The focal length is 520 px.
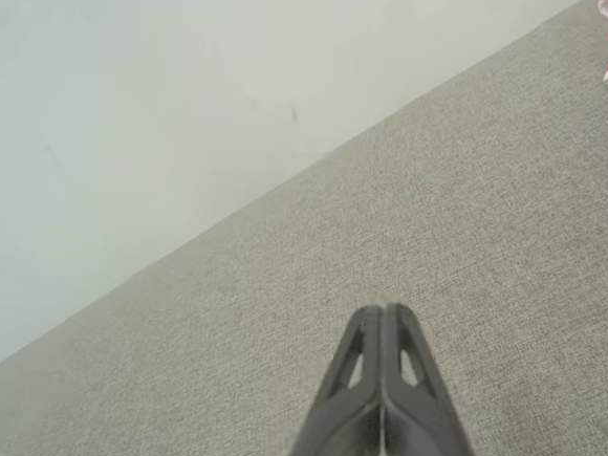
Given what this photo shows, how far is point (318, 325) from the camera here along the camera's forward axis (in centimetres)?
27.0

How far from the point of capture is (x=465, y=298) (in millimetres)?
218

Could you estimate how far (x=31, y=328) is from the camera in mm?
826

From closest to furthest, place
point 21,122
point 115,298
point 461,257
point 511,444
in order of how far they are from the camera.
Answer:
point 511,444, point 461,257, point 115,298, point 21,122

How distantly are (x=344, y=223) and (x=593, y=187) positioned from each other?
0.155m

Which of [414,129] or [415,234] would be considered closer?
[415,234]

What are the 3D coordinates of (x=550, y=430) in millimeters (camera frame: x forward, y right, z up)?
(154, 82, -67)

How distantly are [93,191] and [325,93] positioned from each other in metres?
0.314

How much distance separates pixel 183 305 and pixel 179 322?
0.068ft

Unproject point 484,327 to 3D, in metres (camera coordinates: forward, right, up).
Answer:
(0.200, 0.073, -0.040)

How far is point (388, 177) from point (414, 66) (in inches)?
11.64

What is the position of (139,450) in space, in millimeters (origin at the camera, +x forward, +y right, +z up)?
(289, -90, -122)

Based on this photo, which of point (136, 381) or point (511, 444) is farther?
point (136, 381)

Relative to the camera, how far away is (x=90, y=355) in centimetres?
43.4

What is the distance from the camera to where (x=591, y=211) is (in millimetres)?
209

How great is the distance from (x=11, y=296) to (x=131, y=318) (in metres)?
0.449

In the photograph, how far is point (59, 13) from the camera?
60.6 centimetres

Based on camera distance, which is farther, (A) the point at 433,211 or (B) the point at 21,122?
(B) the point at 21,122

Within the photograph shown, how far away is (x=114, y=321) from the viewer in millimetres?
461

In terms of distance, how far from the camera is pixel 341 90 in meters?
0.616

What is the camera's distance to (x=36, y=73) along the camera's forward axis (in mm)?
640

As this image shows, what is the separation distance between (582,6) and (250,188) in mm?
422

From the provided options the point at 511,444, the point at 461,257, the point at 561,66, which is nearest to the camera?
the point at 511,444
